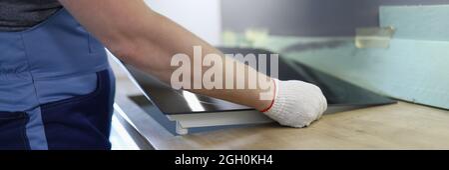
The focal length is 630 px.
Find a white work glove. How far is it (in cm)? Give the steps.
Location: (296, 103)
Edge pixels: (263, 112), (326, 101)
Size in the image = √((326 - 263)² + (112 - 101)²) = 64 px
Physical size ≈ 12.5 cm
Depth = focal length × physical size / size in the image = 630 × 12.5 / 64 = 123.0 cm
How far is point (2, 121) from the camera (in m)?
1.214
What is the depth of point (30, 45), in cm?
121.8
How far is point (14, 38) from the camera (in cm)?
120.5
